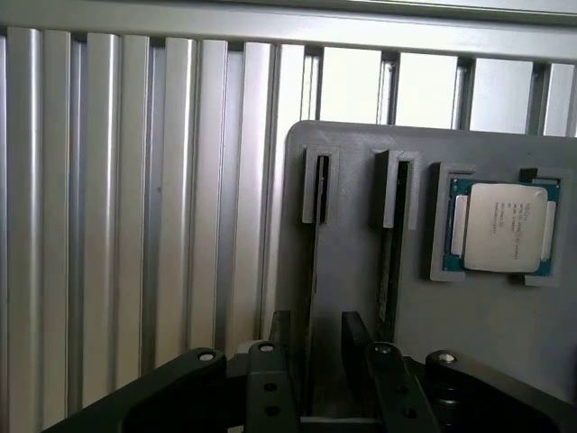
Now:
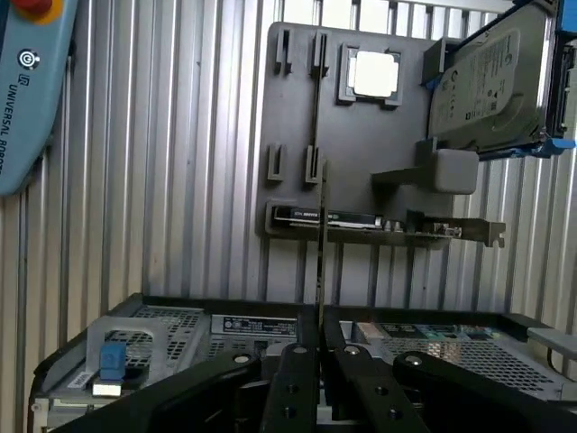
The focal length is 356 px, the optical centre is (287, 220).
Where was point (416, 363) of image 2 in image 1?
on the gripper
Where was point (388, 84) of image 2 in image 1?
[534, 247]
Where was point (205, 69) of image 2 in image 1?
[169, 212]
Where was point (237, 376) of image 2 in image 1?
on the gripper
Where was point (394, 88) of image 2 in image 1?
[545, 255]
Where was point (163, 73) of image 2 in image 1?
[94, 223]
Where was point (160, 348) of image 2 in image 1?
out of view
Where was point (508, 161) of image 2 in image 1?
out of view
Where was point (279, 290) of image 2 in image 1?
out of view
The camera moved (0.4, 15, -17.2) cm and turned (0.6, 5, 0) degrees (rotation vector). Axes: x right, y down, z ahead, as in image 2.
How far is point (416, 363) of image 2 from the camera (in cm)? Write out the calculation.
In image 1: it moves with the camera, so can't triangulate
Depth ≈ 9.9 cm
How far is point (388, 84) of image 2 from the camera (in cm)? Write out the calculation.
In image 1: (534, 247)
Lens distortion: small
Without the rotation = (534, 247) rotated by (-0.6, -5, 0) degrees = (491, 249)
Shift in y = 249 - 84 = 165 px
Pixels from centre = 249 - 220 = 29 px
Depth = (focal length · move down - pixels from centre · move ahead) / shift = (356 · 15 - 29 · (-17.2)) / 165 = (5340 - (-498.8)) / 165 = 5838.8 / 165 = 35.4 cm
